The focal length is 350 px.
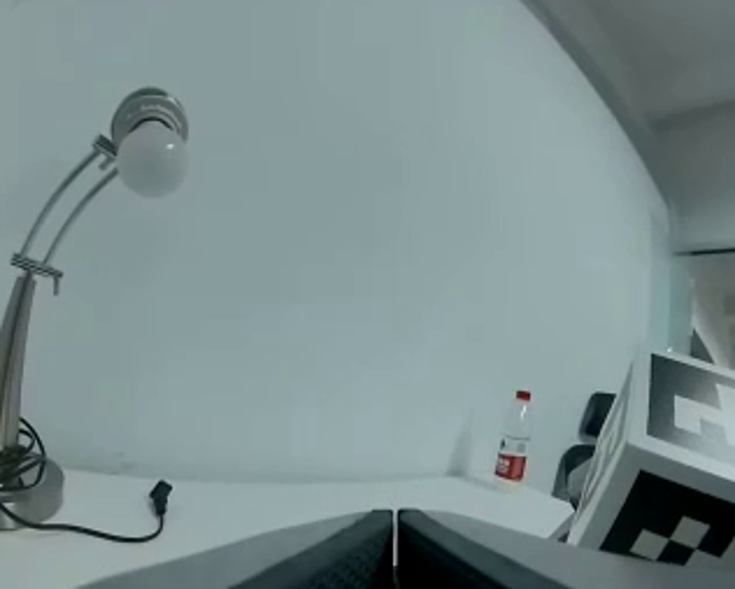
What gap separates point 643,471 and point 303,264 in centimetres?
56.0

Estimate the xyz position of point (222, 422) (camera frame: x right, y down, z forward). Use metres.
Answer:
(-0.226, 0.191, 0.497)

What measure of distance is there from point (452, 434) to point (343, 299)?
1.322 feet

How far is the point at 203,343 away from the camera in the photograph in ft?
1.63

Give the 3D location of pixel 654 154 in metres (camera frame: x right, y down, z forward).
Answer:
(2.203, -1.166, 2.202)

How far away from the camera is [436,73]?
796mm

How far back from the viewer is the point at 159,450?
1.459 ft

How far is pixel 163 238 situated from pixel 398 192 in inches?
17.31

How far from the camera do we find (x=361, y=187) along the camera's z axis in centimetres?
66.2

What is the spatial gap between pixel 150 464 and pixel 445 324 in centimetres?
60.6

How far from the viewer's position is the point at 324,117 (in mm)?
632

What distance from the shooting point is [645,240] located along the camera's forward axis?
1.55m

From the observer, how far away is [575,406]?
105.5cm

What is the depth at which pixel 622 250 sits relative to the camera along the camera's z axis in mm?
1340

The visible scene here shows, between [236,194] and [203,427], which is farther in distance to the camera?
[236,194]

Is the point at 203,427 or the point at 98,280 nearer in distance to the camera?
the point at 98,280

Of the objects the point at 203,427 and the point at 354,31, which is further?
the point at 354,31

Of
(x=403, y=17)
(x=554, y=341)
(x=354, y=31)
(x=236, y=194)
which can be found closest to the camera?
(x=236, y=194)

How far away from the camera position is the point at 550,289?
980 mm

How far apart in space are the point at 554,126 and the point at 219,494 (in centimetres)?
138.0

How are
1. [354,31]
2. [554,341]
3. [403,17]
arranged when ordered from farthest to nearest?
1. [554,341]
2. [403,17]
3. [354,31]

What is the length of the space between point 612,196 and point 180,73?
1589mm

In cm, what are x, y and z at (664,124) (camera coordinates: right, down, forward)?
(239.7, -149.4, 224.8)
